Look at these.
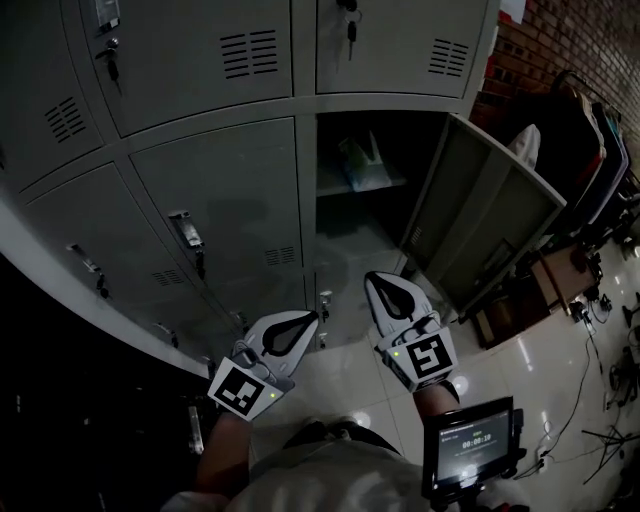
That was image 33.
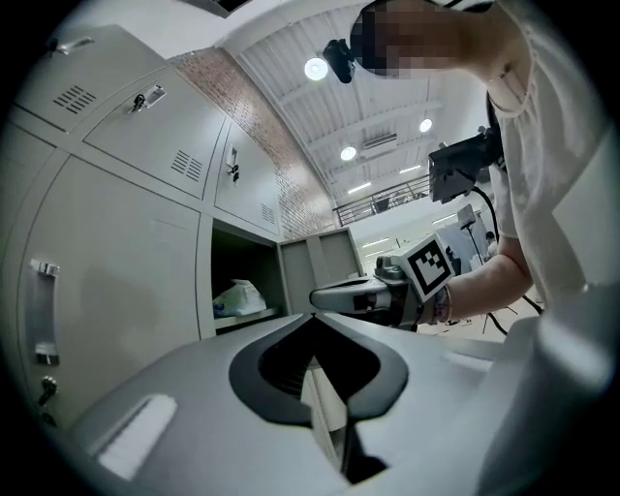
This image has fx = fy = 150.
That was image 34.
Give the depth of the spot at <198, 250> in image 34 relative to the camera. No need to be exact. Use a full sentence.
Judging by eye, the spot at <198, 250> in image 34 is 0.2m from the camera.

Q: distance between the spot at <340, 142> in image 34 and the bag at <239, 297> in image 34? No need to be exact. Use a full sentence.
Measured in 3D, the distance from the spot at <340, 142> in image 34 to the bag at <239, 297> in image 34 is 4.9m.

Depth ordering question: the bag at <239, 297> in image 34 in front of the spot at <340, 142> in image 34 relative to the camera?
Yep.

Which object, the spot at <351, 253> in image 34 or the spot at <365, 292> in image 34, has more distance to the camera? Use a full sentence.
As for the spot at <351, 253> in image 34 and the spot at <365, 292> in image 34, the farther away is the spot at <351, 253> in image 34.

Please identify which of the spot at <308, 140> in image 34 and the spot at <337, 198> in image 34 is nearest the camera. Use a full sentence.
Comparing the spot at <308, 140> in image 34 with the spot at <337, 198> in image 34, the nearer to the camera is the spot at <308, 140> in image 34.

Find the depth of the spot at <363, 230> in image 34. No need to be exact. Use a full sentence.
The scene depth at the spot at <363, 230> in image 34 is 4.1m.

